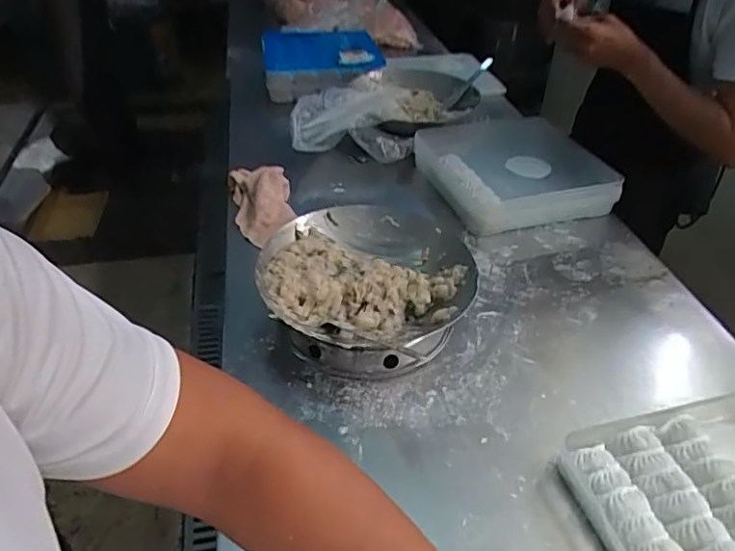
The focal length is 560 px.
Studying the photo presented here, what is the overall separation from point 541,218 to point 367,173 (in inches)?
16.50

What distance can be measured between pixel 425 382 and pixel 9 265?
21.21 inches

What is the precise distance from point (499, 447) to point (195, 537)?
1.087 meters

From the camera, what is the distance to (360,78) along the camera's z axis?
1401mm

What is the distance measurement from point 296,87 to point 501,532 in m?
1.121

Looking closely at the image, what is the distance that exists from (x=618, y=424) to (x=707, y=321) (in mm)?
304

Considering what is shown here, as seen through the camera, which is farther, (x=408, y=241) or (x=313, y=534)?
(x=408, y=241)

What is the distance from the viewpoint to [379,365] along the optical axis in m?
0.729

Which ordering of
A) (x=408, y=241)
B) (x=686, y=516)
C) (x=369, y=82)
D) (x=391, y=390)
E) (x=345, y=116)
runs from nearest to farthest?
(x=686, y=516) → (x=391, y=390) → (x=408, y=241) → (x=345, y=116) → (x=369, y=82)

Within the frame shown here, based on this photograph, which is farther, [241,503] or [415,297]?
[415,297]

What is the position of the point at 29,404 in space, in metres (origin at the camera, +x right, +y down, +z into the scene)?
(-0.157, 0.060, 0.261)

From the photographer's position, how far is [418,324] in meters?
0.766

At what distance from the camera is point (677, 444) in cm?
62.0

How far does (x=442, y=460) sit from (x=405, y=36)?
179.2cm

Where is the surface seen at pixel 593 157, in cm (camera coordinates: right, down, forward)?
(47.1, -24.6, 117.3)

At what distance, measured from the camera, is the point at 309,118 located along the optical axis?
1.152m

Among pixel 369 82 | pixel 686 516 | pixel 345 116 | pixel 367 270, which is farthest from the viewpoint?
pixel 369 82

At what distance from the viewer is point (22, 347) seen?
255 millimetres

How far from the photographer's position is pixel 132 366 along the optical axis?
12.14 inches

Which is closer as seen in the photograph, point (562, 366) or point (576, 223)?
point (562, 366)

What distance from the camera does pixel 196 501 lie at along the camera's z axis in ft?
1.177

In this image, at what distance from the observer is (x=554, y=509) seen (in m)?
0.594

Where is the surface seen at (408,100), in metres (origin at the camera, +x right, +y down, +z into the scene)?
(0.097, -0.409, 1.316)
